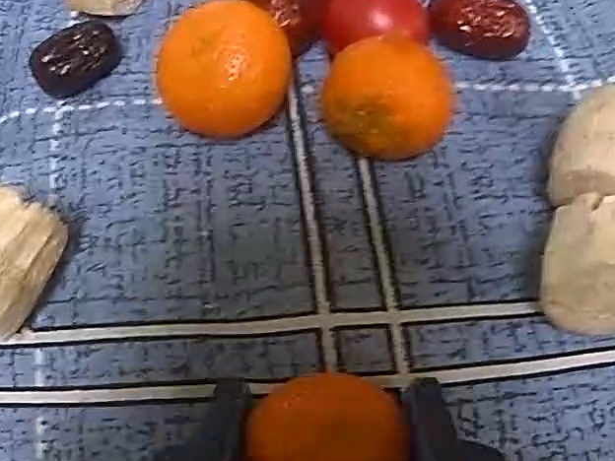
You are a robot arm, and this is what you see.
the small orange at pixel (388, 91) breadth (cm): 3
